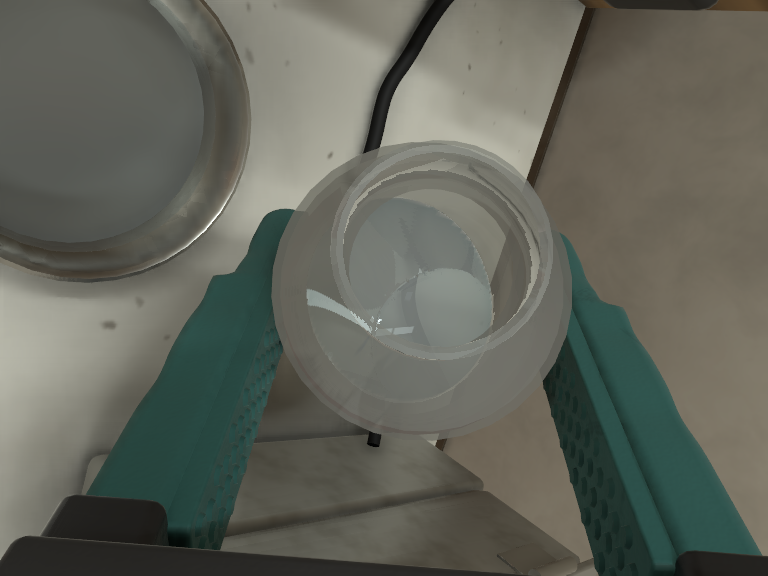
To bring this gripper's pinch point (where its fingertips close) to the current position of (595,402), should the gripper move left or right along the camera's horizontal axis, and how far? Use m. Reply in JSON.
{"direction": "right", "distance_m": 0.026}

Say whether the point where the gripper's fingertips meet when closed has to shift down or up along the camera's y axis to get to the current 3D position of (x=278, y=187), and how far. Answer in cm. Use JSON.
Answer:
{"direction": "up", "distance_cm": 2.8}

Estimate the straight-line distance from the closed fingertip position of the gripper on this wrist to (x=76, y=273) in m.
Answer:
0.095

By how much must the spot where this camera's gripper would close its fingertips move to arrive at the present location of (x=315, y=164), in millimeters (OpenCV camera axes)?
(-35, -39, 87)

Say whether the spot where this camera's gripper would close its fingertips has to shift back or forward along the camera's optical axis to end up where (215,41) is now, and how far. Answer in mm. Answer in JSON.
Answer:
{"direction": "forward", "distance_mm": 21}

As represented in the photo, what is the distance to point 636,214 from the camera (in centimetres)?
133.9

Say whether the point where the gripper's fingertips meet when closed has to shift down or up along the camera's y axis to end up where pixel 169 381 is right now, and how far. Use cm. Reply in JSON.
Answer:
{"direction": "down", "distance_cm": 2.5}

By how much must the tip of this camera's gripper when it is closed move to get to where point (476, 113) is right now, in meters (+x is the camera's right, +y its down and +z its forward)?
(0.036, -0.072, 0.136)

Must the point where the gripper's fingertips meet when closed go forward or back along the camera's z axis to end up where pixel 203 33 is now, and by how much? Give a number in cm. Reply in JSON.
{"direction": "forward", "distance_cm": 2.1}

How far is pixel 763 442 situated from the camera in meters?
1.132

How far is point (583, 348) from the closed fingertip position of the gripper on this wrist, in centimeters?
6.3

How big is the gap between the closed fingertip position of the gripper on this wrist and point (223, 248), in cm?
10.0

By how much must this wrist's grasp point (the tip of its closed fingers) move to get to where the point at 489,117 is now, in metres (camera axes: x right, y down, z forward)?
(0.043, -0.072, 0.143)

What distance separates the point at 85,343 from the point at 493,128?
20.7cm

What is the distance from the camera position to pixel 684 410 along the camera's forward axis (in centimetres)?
123.1

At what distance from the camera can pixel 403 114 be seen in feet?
0.904

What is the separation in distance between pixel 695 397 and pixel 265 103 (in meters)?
1.205

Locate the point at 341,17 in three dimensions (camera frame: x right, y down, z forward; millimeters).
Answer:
(-16, -101, 241)

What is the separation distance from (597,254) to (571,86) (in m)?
0.403

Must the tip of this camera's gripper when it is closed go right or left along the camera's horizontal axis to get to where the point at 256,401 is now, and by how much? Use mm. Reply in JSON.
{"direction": "left", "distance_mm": 30}
